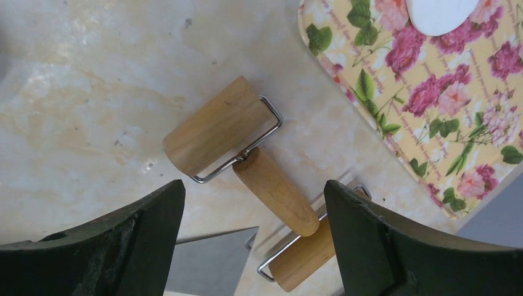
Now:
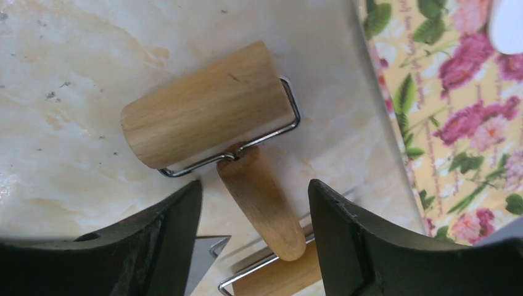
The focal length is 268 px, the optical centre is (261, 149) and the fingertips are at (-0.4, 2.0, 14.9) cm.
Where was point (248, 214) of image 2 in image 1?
[263, 199]
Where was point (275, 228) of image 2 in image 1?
[287, 207]
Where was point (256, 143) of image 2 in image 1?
[257, 145]
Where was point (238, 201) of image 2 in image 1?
[254, 191]
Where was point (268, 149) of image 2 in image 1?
[269, 149]
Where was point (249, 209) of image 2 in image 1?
[263, 195]
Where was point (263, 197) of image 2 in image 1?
[271, 183]
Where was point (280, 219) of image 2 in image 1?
[288, 198]
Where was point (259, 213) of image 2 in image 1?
[271, 196]
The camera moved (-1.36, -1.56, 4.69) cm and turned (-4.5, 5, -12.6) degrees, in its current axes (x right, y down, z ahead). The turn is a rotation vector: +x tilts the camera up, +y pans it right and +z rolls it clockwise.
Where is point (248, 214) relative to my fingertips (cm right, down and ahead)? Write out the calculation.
In image 1: (263, 199)
Lens distortion: small
Corrected for the turn = (263, 199) rotated by (4.5, -5, 12.6) degrees = (231, 175)
Disparity in y = 175 − 214 = -39 px
Pixels from centre = 175 − 149 = 26 px
Depth = (focal length × move down − pixels from centre × move ahead) ÷ disparity = (268 × (-1.56) − 26 × 4.69) ÷ (-39) = (-418.08 − 121.94) ÷ (-39) = -540.02 ÷ (-39) = 13.8 cm
Right of the camera = (x − centre x) × depth ÷ focal length = (248 − 261) × 13.8 ÷ 268 = -0.7 cm
Down from the camera = (y − centre y) × depth ÷ focal length = (214 − 149) × 13.8 ÷ 268 = 3.3 cm
From the fingertips = (right, down, depth) − fingertips = (-0.7, 3.3, 13.8) − (-0.4, 2.0, 14.9) = (-0.3, 1.3, -1.1) cm
Would closing now pinch that exact spot? yes
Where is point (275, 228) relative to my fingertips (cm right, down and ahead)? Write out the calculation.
In image 1: (287, 207)
Lens distortion: small
Corrected for the turn = (287, 207) rotated by (4.5, -5, 12.6) degrees = (253, 187)
Disparity in y = 187 − 228 = -41 px
Pixels from centre = 187 − 149 = 38 px
Depth = (focal length × move down − pixels from centre × move ahead) ÷ disparity = (268 × (-1.56) − 38 × 4.69) ÷ (-41) = (-418.08 − 178.22) ÷ (-41) = -596.3 ÷ (-41) = 14.5 cm
Right of the camera = (x − centre x) × depth ÷ focal length = (275 − 261) × 14.5 ÷ 268 = 0.8 cm
Down from the camera = (y − centre y) × depth ÷ focal length = (228 − 149) × 14.5 ÷ 268 = 4.3 cm
From the fingertips = (right, down, depth) − fingertips = (0.8, 4.3, 14.5) − (-0.4, 2.0, 14.9) = (1.2, 2.3, -0.4) cm
Would closing now pinch that exact spot? maybe
